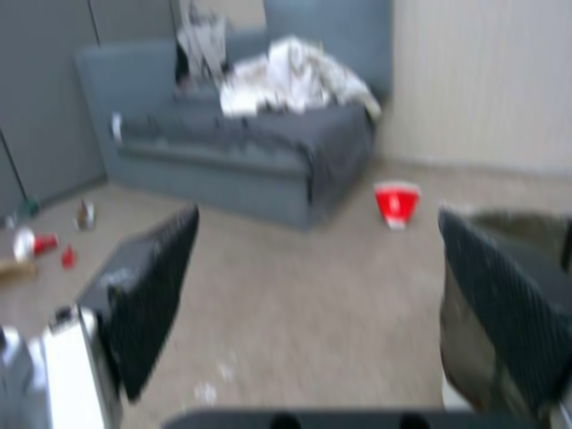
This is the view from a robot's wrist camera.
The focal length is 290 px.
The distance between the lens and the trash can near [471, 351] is 1.4 feet.
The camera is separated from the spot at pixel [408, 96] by 4.8 feet.
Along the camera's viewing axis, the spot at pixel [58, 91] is 4.8 feet out.
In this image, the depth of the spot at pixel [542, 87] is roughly 4.0 feet.
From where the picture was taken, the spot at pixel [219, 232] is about 3.6 feet away.
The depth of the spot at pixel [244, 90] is 4.4 feet.
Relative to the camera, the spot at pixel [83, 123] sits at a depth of 5.2 feet.
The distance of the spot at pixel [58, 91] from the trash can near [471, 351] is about 6.2 feet.
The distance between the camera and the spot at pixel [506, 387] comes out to 1.3 feet.
